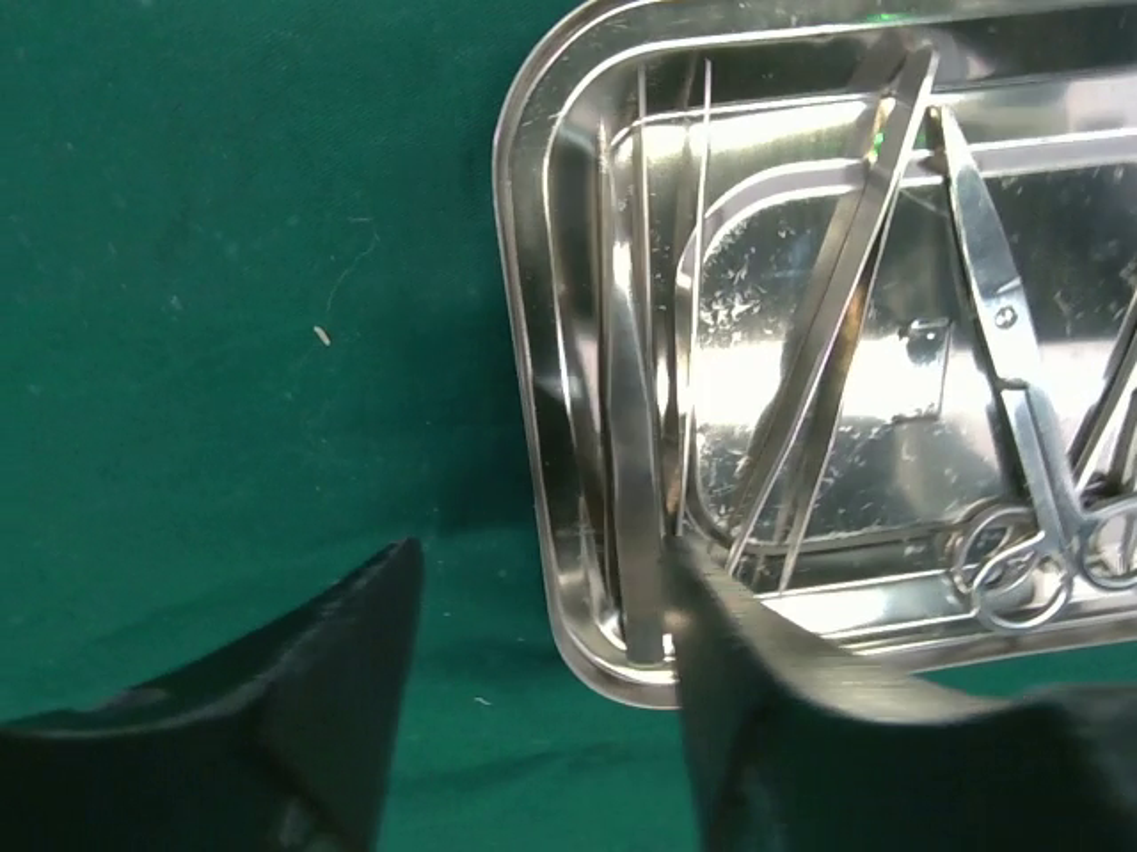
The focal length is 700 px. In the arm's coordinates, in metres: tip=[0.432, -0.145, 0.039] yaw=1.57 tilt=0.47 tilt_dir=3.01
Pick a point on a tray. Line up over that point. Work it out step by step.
Tray: at (672, 167)
Going straight down, the gripper lands at: (539, 508)
Error right in the image ≈ 0.028 m
Error up in the image ≈ 0.076 m
Image right, in the arm's axes = (cos(yaw), sin(yaw)) = (cos(1.57), sin(1.57)) = (0.001, 1.000)
Image up, in the arm's axes = (-sin(yaw), cos(yaw)) = (-1.000, 0.001)
Move = error right × image right + error up × image up = 0.028 × (0.001, 1.000) + 0.076 × (-1.000, 0.001) = (-0.076, 0.028) m
Goal = tip + move = (0.432, -0.145) + (-0.076, 0.028) = (0.356, -0.117) m
Length of the move = √((-0.076)² + 0.028²) = 0.081 m
Lined up already (within 0.02 m)? 0.081 ≥ 0.02, so no
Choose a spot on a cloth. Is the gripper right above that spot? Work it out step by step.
Cloth: at (258, 389)
Going straight down, the gripper lands at: (539, 508)
Error right in the image ≈ -0.060 m
Error up in the image ≈ 0.030 m
Image right, in the arm's axes = (cos(yaw), sin(yaw)) = (cos(1.57), sin(1.57)) = (0.001, 1.000)
Image up, in the arm's axes = (-sin(yaw), cos(yaw)) = (-1.000, 0.001)
Move = error right × image right + error up × image up = -0.060 × (0.001, 1.000) + 0.030 × (-1.000, 0.001) = (-0.030, -0.060) m
Goal = tip + move = (0.432, -0.145) + (-0.030, -0.060) = (0.402, -0.205) m
Length of the move = √((-0.030)² + (-0.060)²) = 0.067 m
Lined up (within 0.02 m)? 0.067 ≥ 0.02, so no
